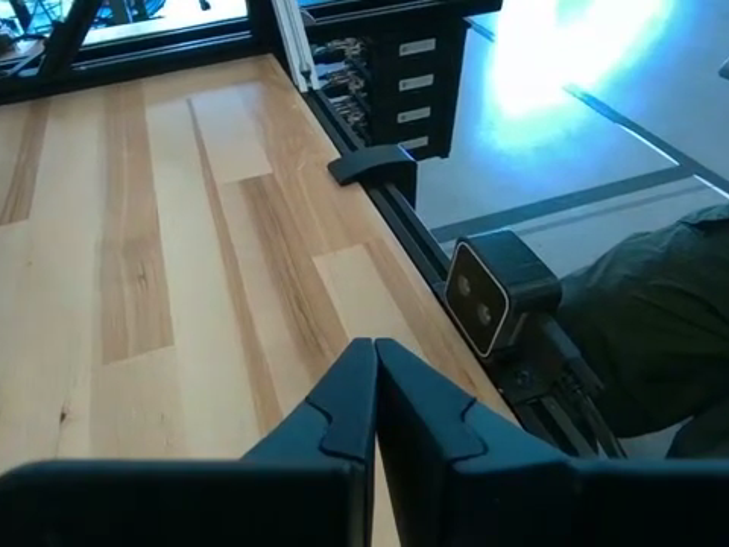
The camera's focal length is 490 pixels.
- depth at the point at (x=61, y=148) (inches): 16.4
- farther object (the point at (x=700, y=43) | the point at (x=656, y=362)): point at (x=700, y=43)
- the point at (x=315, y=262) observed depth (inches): 12.0
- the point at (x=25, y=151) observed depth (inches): 16.3
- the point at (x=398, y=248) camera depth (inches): 12.3
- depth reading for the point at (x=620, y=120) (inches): 83.8
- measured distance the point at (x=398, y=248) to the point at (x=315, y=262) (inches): 2.1
